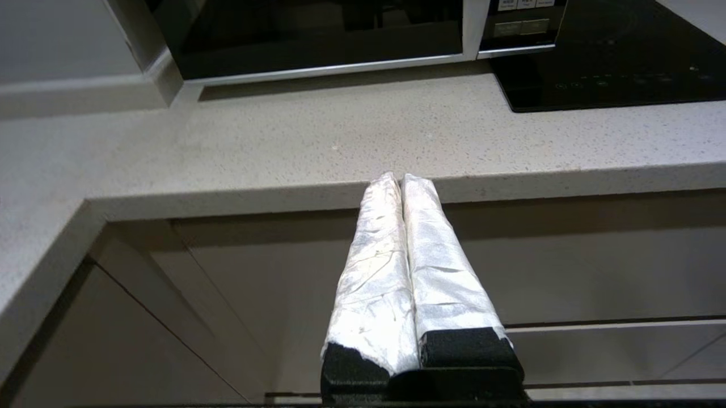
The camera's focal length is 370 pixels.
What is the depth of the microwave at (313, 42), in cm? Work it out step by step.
True span ≈ 47.5 cm
Edges: (166, 42), (555, 42)
Span in the image = 555 - 166 = 389 px
Distance = focal length * true span / span in the image = 370 * 47.5 / 389 = 45.2 cm
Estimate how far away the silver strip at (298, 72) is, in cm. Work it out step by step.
True span ≈ 34.7 cm
Edges: (194, 83), (464, 57)
Span in the image = sqrt((464 - 194)^2 + (83 - 57)^2) = 271 px
Distance = focal length * true span / span in the image = 370 * 34.7 / 271 = 47.4 cm
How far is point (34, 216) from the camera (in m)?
0.38
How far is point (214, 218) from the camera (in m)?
0.42
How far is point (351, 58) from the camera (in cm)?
45.6
